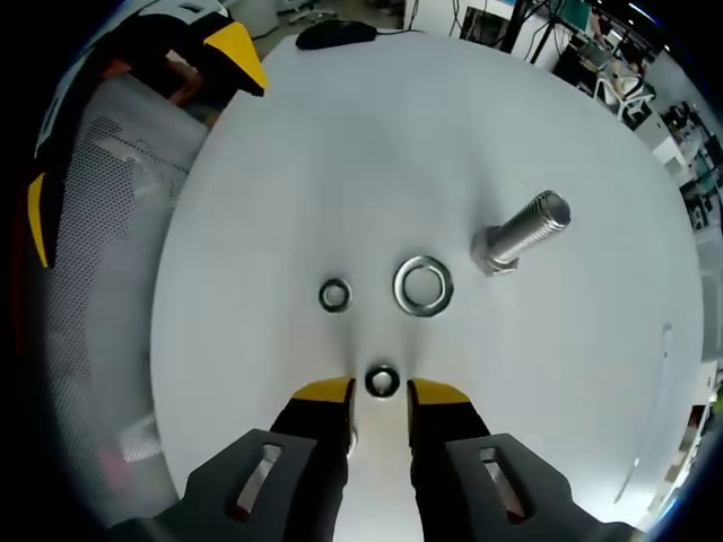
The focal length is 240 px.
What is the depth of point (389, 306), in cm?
13.1
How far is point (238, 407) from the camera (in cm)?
11.8
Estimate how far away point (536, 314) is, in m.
0.13
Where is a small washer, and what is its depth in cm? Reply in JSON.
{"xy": [420, 262], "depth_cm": 13.5}
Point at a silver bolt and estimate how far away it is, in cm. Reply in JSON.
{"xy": [498, 247], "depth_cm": 11.6}
